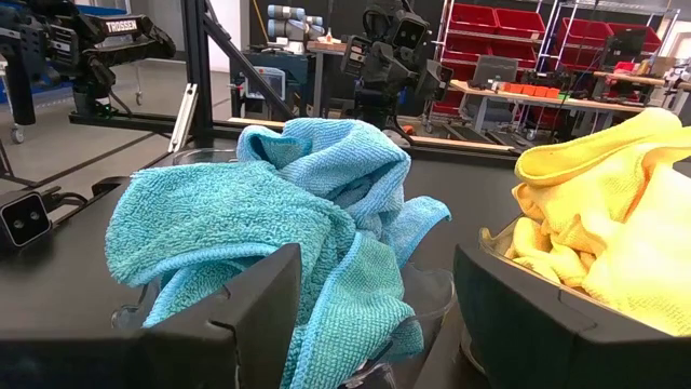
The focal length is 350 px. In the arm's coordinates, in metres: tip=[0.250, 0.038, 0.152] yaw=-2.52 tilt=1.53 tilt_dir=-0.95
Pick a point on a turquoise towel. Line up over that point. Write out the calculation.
Turquoise towel: pixel (205, 216)
Spot straight below the gripper: below the picture
Offset right in the picture ≈ -0.087 m
Offset up in the picture ≈ 0.082 m
Picture right, in the arm's axes = (cos(yaw), sin(yaw)) = (cos(-2.52), sin(-2.52)) = (-0.813, -0.582)
Picture up, in the arm's axes = (-sin(yaw), cos(yaw)) = (0.582, -0.813)
Move = offset right · picture right + offset up · picture up = -0.087 · (-0.813, -0.582) + 0.082 · (0.582, -0.813) = (0.118, -0.016) m
Goal = tip + move = (0.250, 0.038) + (0.118, -0.016) = (0.368, 0.022) m
Distance to move = √(0.118² + (-0.016)²) = 0.119 m
Lined up already (within 0.02 m)? 0.119 ≥ 0.02, so no
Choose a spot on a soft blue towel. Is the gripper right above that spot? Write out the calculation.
Soft blue towel: pixel (337, 157)
Spot straight below the gripper: below the picture
Offset right in the picture ≈ -0.017 m
Offset up in the picture ≈ 0.118 m
Picture right, in the arm's axes = (cos(yaw), sin(yaw)) = (cos(-2.52), sin(-2.52)) = (-0.813, -0.582)
Picture up, in the arm's axes = (-sin(yaw), cos(yaw)) = (0.582, -0.813)
Move = offset right · picture right + offset up · picture up = -0.017 · (-0.813, -0.582) + 0.118 · (0.582, -0.813) = (0.082, -0.086) m
Goal = tip + move = (0.250, 0.038) + (0.082, -0.086) = (0.332, -0.048) m
Distance to move = √(0.082² + (-0.086)²) = 0.119 m
Lined up (within 0.02 m)? 0.119 ≥ 0.02, so no
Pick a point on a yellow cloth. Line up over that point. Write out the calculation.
Yellow cloth: pixel (603, 193)
Spot straight below the gripper: below the picture
Offset right in the picture ≈ 0.188 m
Offset up in the picture ≈ 0.152 m
Picture right, in the arm's axes = (cos(yaw), sin(yaw)) = (cos(-2.52), sin(-2.52)) = (-0.813, -0.582)
Picture up, in the arm's axes = (-sin(yaw), cos(yaw)) = (0.582, -0.813)
Move = offset right · picture right + offset up · picture up = 0.188 · (-0.813, -0.582) + 0.152 · (0.582, -0.813) = (-0.064, -0.233) m
Goal = tip + move = (0.250, 0.038) + (-0.064, -0.233) = (0.186, -0.195) m
Distance to move = √((-0.064)² + (-0.233)²) = 0.242 m
Lined up already (within 0.02 m)? 0.242 ≥ 0.02, so no
